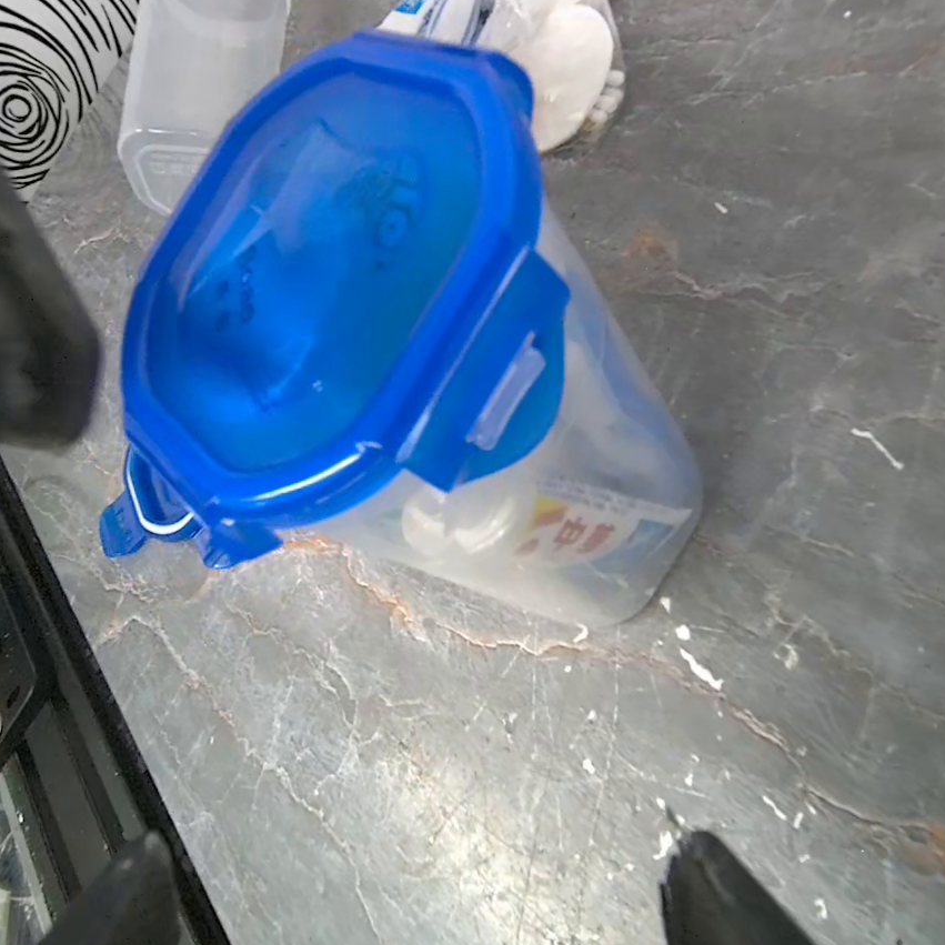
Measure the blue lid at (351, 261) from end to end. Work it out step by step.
Actual size ≈ 8.0 cm
Opposite edges: (326, 518), (375, 33)
Size in pixels = √((375 − 326)² + (518 − 33)²) = 487 px
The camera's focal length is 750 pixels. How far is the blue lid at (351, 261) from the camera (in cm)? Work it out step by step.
Distance = focal length × actual size / size in pixels = 750 × 8.0 / 487 = 12.3 cm
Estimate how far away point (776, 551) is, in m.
0.21
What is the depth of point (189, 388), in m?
0.13
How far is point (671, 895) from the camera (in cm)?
9.7
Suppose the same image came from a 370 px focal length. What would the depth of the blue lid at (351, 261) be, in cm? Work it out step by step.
Distance = focal length × actual size / size in pixels = 370 × 8.0 / 487 = 6.1 cm
